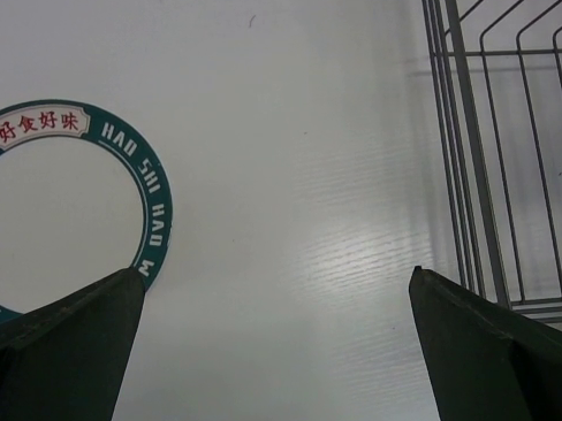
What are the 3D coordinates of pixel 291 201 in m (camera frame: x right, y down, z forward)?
(0.008, -0.006, 0.342)

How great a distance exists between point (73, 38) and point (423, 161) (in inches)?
11.65

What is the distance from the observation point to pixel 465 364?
10.2 cm

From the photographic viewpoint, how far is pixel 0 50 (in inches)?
14.35

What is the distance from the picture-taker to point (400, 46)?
37.2cm

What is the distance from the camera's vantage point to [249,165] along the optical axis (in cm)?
34.7

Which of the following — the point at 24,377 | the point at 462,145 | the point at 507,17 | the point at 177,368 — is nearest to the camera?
the point at 24,377

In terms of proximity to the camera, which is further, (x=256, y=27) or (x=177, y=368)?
(x=256, y=27)

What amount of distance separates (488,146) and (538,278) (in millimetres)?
109

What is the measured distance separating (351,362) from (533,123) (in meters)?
0.240

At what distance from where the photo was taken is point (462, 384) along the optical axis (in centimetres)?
10.5

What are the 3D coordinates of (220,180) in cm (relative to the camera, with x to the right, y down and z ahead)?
(-4.6, -2.3, 34.4)

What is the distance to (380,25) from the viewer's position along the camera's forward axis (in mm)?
376

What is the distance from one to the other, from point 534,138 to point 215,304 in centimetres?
28.2

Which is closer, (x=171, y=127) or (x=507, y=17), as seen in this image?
(x=171, y=127)

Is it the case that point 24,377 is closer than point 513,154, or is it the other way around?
point 24,377

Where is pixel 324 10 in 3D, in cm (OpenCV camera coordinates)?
(3.6, -16.6, 37.8)

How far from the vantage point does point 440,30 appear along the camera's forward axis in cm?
37.1

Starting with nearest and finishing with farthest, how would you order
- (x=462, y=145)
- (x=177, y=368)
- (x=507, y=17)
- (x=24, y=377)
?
(x=24, y=377)
(x=177, y=368)
(x=462, y=145)
(x=507, y=17)

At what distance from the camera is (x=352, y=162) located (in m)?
0.349

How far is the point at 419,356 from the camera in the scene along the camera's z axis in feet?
1.044

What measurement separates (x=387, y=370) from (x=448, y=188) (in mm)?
146

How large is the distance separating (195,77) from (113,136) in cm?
7.8
